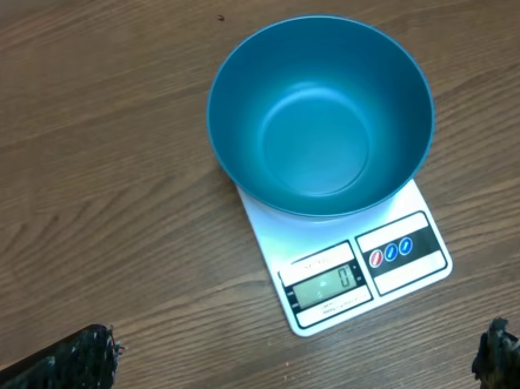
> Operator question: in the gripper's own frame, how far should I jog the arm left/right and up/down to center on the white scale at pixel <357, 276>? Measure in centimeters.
right 4.8 centimeters, down 12.2 centimeters
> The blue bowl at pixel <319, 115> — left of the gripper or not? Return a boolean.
false
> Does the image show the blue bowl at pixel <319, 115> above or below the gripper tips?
above
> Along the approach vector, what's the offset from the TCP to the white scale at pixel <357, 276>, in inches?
7.9 inches
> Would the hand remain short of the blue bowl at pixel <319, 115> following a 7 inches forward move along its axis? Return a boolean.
true
